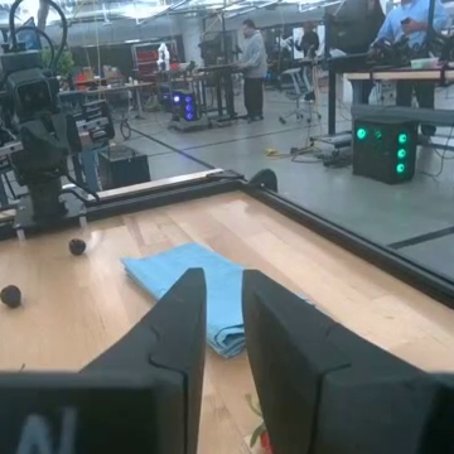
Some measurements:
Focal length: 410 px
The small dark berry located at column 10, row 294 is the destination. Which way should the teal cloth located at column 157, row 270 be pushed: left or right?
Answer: left
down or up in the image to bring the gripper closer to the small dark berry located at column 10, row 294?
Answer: down
